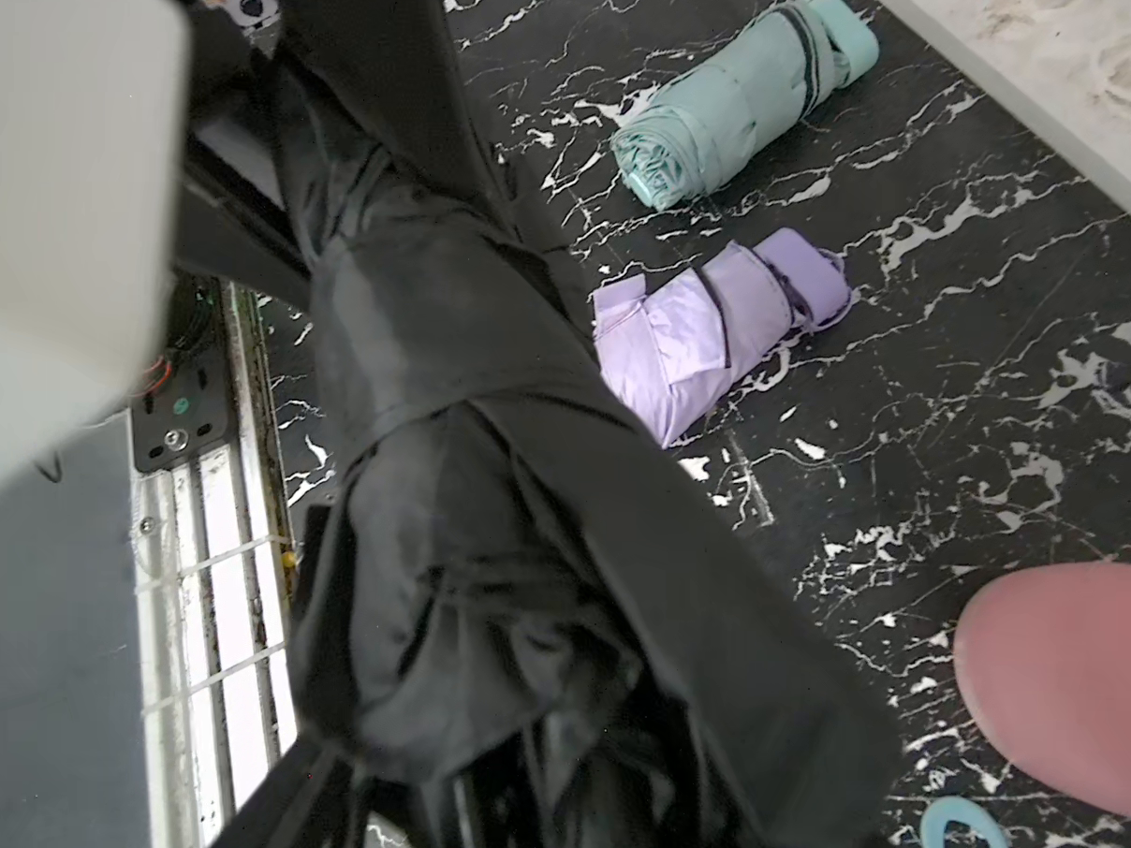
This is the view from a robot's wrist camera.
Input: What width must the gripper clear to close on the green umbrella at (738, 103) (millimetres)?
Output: 57 millimetres
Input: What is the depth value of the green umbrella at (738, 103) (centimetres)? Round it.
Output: 34 centimetres
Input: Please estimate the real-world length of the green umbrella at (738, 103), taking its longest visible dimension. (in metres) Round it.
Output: 0.17 metres
